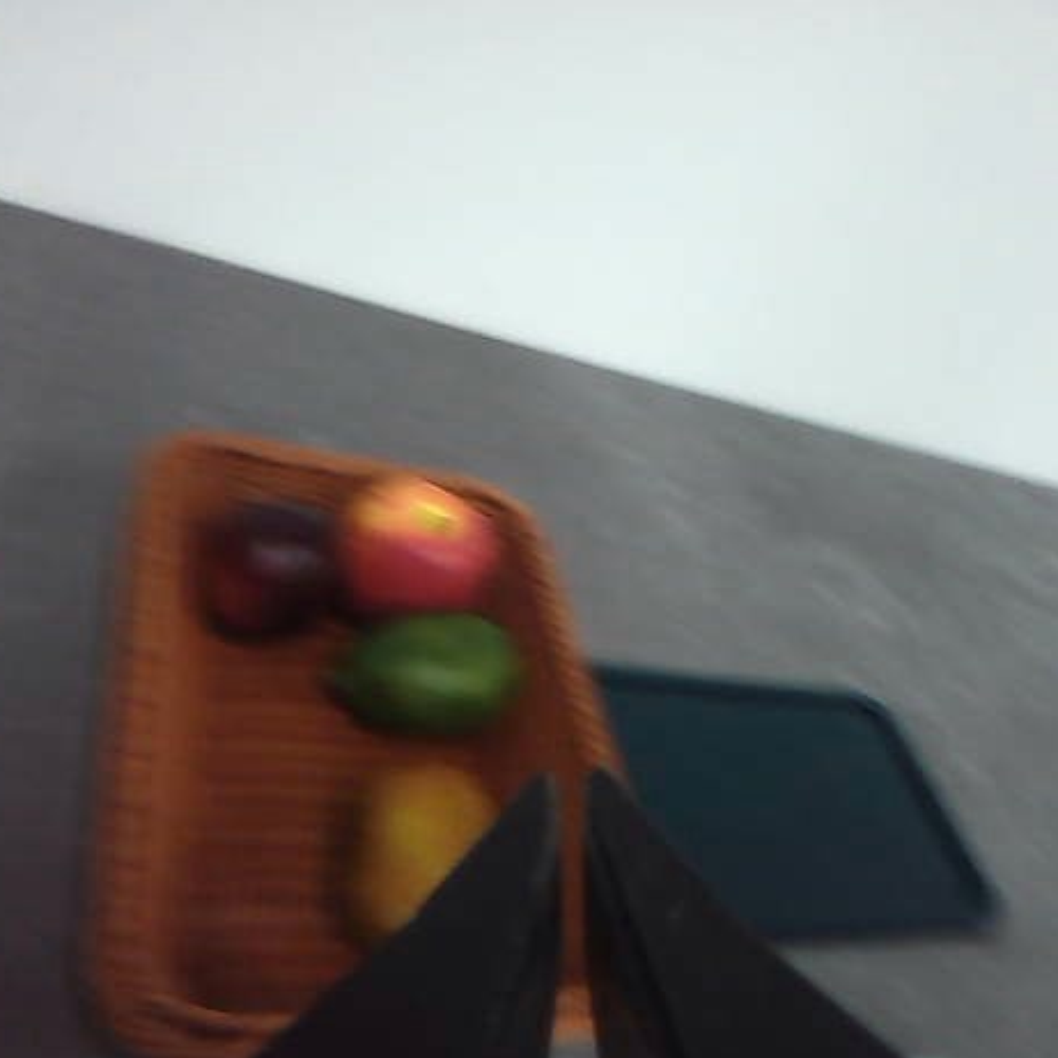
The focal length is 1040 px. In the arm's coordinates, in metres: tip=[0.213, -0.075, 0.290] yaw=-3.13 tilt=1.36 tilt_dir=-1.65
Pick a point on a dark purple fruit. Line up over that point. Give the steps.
Dark purple fruit: pixel (262, 563)
Where the gripper would land: below the picture
Gap right in the picture ~ -0.062 m
Gap up in the picture ~ 0.283 m
Picture right, in the arm's axes = (cos(yaw), sin(yaw)) = (cos(-3.13), sin(-3.13)) = (-1.000, -0.012)
Picture up, in the arm's axes = (-sin(yaw), cos(yaw)) = (0.012, -1.000)
Move = gap right * picture right + gap up * picture up = -0.062 * (-1.000, -0.012) + 0.283 * (0.012, -1.000) = (0.065, -0.282) m
New position = tip + move = (0.213, -0.075) + (0.065, -0.282) = (0.278, -0.357) m
Distance to move = sqrt(0.065**2 + (-0.282)**2) = 0.289 m
Lined up already (within 0.02 m)? 0.289 >= 0.02, so no
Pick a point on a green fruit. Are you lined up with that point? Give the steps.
Green fruit: pixel (430, 671)
Where the gripper would land: below the picture
Gap right in the picture ~ 0.019 m
Gap up in the picture ~ 0.256 m
Picture right, in the arm's axes = (cos(yaw), sin(yaw)) = (cos(-3.13), sin(-3.13)) = (-1.000, -0.012)
Picture up, in the arm's axes = (-sin(yaw), cos(yaw)) = (0.012, -1.000)
Move = gap right * picture right + gap up * picture up = 0.019 * (-1.000, -0.012) + 0.256 * (0.012, -1.000) = (-0.016, -0.256) m
New position = tip + move = (0.213, -0.075) + (-0.016, -0.256) = (0.197, -0.331) m
Distance to move = sqrt((-0.016)**2 + (-0.256)**2) = 0.256 m
Lined up (within 0.02 m)? 0.256 >= 0.02, so no
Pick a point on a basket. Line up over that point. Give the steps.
Basket: pixel (214, 760)
Where the gripper would land: below the picture
Gap right in the picture ~ -0.053 m
Gap up in the picture ~ 0.218 m
Picture right, in the arm's axes = (cos(yaw), sin(yaw)) = (cos(-3.13), sin(-3.13)) = (-1.000, -0.012)
Picture up, in the arm's axes = (-sin(yaw), cos(yaw)) = (0.012, -1.000)
Move = gap right * picture right + gap up * picture up = -0.053 * (-1.000, -0.012) + 0.218 * (0.012, -1.000) = (0.056, -0.217) m
New position = tip + move = (0.213, -0.075) + (0.056, -0.217) = (0.269, -0.292) m
Distance to move = sqrt(0.056**2 + (-0.217)**2) = 0.224 m
Lined up already (within 0.02 m)? 0.224 >= 0.02, so no
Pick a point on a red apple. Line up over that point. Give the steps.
Red apple: pixel (421, 545)
Where the gripper would land: below the picture
Gap right in the picture ~ 0.001 m
Gap up in the picture ~ 0.311 m
Picture right, in the arm's axes = (cos(yaw), sin(yaw)) = (cos(-3.13), sin(-3.13)) = (-1.000, -0.012)
Picture up, in the arm's axes = (-sin(yaw), cos(yaw)) = (0.012, -1.000)
Move = gap right * picture right + gap up * picture up = 0.001 * (-1.000, -0.012) + 0.311 * (0.012, -1.000) = (0.003, -0.311) m
New position = tip + move = (0.213, -0.075) + (0.003, -0.311) = (0.216, -0.386) m
Distance to move = sqrt(0.003**2 + (-0.311)**2) = 0.311 m
Lined up already (within 0.02 m)? 0.311 >= 0.02, so no
